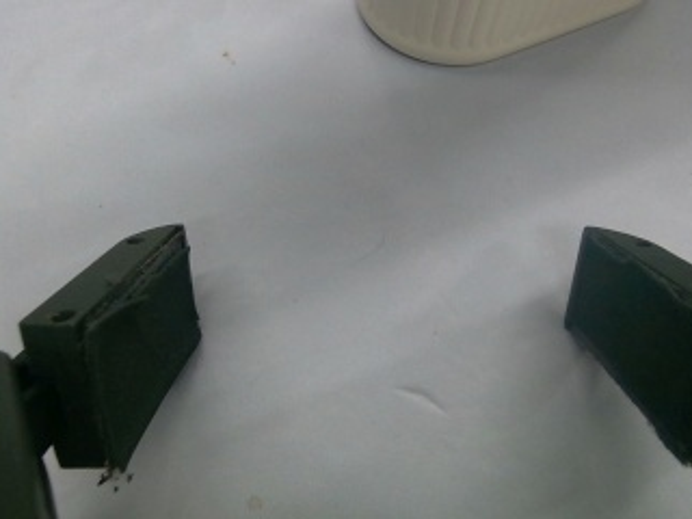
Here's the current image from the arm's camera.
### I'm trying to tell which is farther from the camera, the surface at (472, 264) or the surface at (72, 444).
surface at (472, 264)

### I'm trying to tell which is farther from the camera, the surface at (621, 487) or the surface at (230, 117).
surface at (230, 117)

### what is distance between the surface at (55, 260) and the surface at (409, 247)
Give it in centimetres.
8.3

